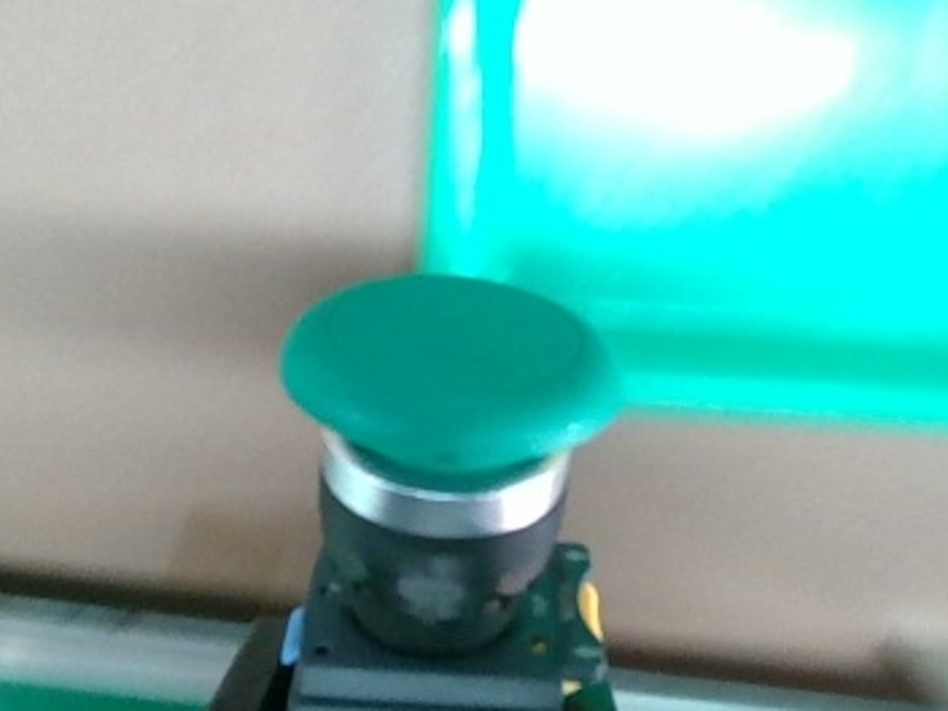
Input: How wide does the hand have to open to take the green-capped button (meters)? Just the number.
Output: 0.039
